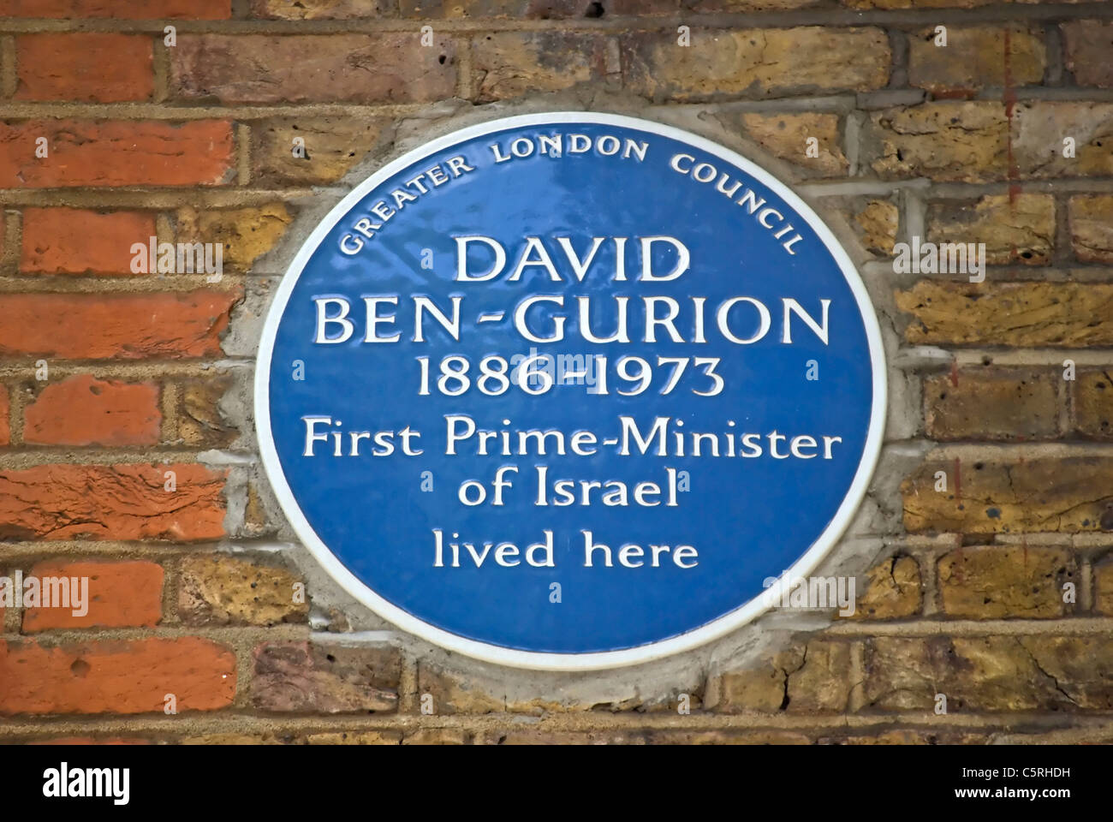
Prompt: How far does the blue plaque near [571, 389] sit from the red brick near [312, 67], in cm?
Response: The distance separating the red brick near [312, 67] and the blue plaque near [571, 389] is roughly 33.1 centimetres.

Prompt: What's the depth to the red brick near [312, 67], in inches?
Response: The range from the camera to the red brick near [312, 67] is 46.4 inches.

